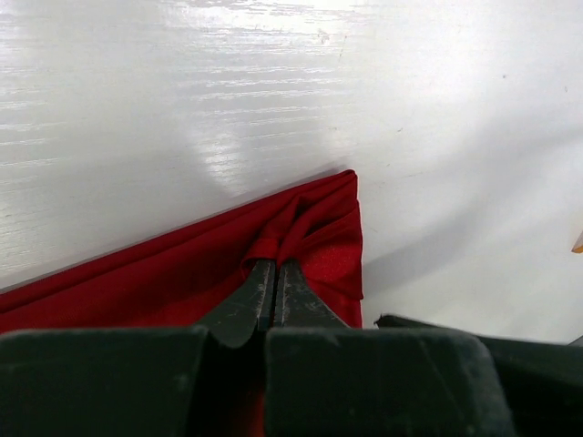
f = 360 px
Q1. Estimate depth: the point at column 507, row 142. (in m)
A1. 0.208

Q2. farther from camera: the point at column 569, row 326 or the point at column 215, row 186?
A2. point at column 569, row 326

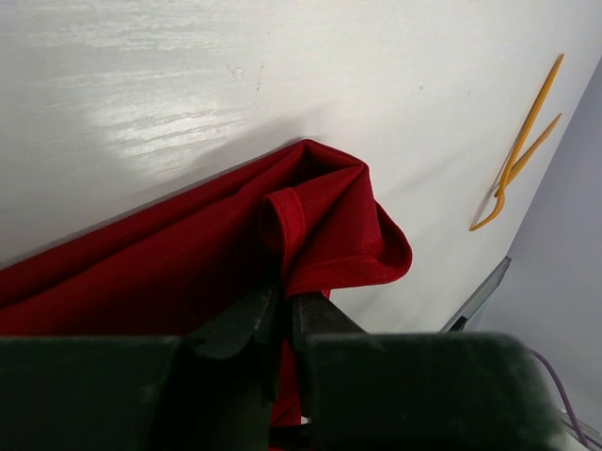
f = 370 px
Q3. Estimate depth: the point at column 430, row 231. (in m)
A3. 0.285

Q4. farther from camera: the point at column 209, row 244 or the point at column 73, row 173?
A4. point at column 209, row 244

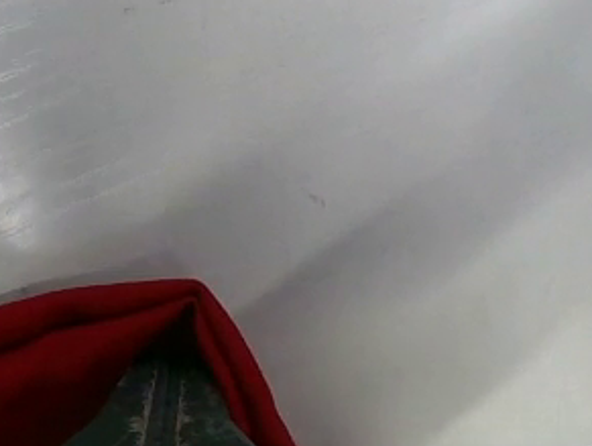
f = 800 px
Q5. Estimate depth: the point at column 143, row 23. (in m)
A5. 0.128

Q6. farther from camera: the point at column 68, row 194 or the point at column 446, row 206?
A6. point at column 446, row 206

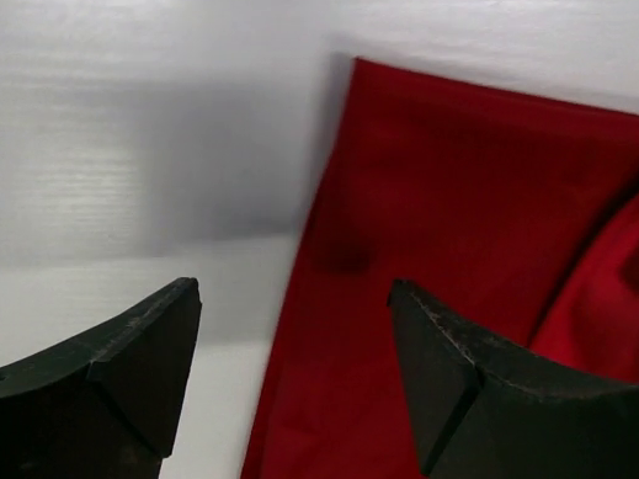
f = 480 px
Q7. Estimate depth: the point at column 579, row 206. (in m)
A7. 0.173

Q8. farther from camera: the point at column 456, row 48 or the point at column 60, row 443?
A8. point at column 456, row 48

